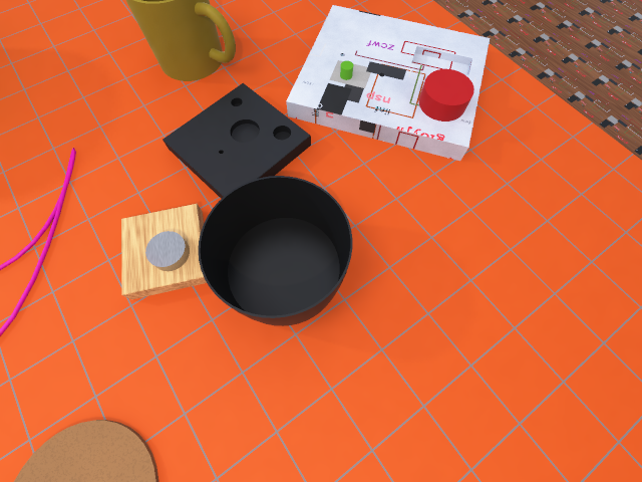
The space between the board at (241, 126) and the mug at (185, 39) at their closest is 2.4 centimeters.
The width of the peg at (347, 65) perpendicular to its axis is 1.2 centimeters.
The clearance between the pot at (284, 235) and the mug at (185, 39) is 16.0 centimeters.
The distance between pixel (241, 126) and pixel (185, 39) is 9.3 centimeters.
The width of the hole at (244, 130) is 2.7 centimeters.
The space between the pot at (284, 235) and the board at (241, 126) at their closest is 2.3 centimeters.
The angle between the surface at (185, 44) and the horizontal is 89 deg.
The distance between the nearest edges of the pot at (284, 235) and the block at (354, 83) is 10.1 centimeters.
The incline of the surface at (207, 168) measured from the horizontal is 0 deg.
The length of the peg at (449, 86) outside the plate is 1.9 centimeters.
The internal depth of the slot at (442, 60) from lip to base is 0.8 centimeters.
